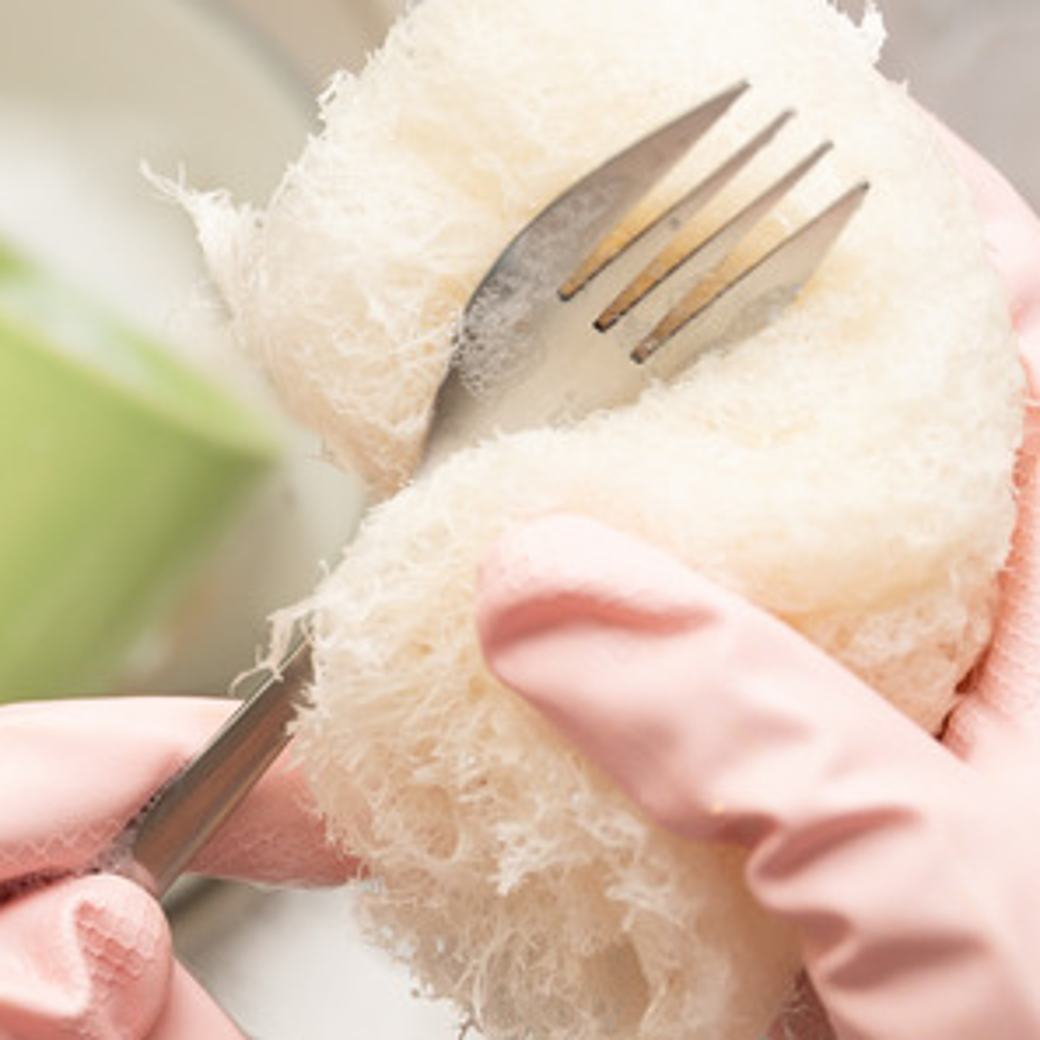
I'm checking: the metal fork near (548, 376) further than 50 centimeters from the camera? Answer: Nope.
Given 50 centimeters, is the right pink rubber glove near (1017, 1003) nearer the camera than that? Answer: Yep.
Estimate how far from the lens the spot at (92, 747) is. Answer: 30.6 centimeters.
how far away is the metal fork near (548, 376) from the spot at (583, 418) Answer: 0.7 centimeters.
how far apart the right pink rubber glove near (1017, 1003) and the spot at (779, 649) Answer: 5.0 centimeters.
